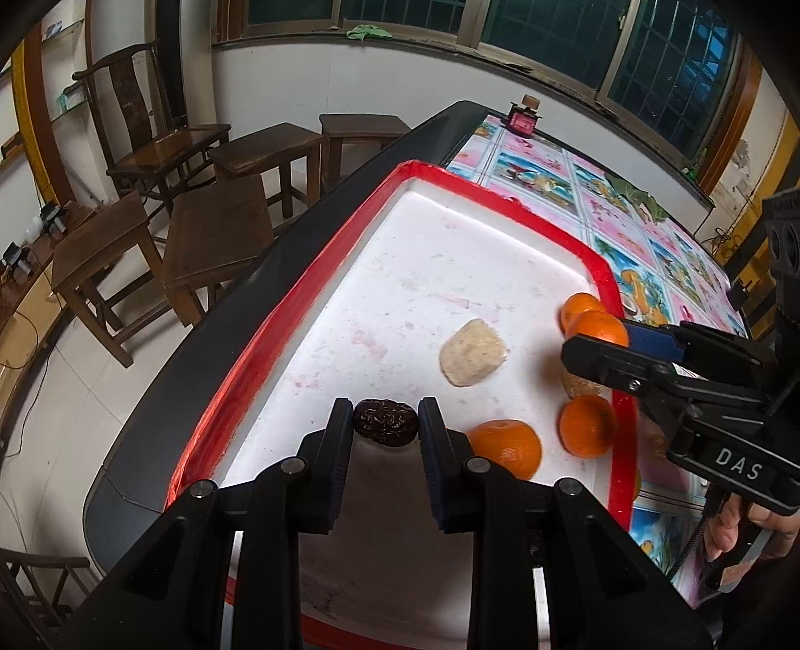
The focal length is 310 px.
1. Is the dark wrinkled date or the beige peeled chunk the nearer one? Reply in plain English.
In the comparison between the dark wrinkled date and the beige peeled chunk, the closer to the camera is the dark wrinkled date.
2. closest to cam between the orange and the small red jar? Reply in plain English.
In the comparison between the orange and the small red jar, the closer to the camera is the orange.
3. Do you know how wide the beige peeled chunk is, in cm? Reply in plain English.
The real width of the beige peeled chunk is roughly 3.5 cm.
